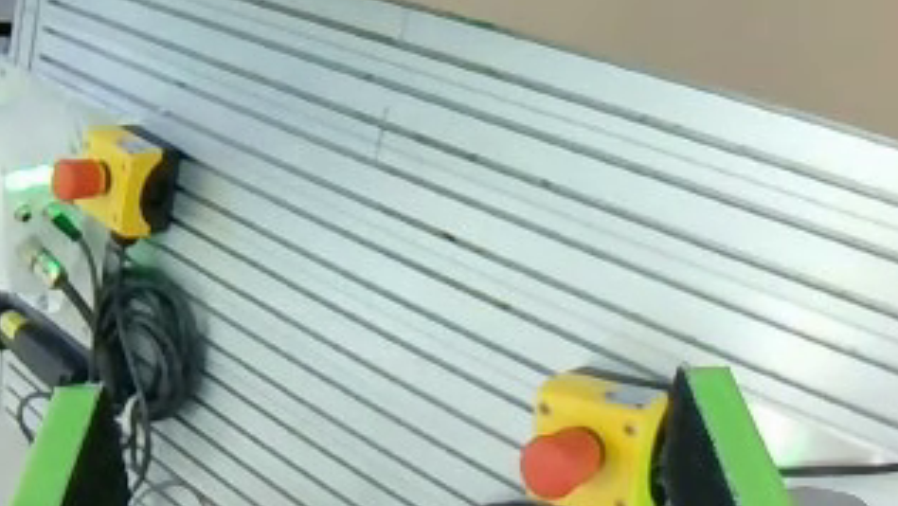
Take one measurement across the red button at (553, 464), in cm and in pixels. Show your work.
Real size ≈ 4.7 cm
Opposite edges: (523, 480), (597, 443)
Size in pixels = √((597 - 523)² + (480 - 443)²) = 83 px
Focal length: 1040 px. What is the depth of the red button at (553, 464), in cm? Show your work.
Distance = focal length × real size / size in pixels = 1040 × 4.7 / 83 = 58.9 cm
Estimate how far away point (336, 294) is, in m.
0.79
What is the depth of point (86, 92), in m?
0.99
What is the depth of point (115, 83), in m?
0.96
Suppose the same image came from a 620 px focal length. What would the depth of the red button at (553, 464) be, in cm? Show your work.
Distance = focal length × real size / size in pixels = 620 × 4.7 / 83 = 35.1 cm
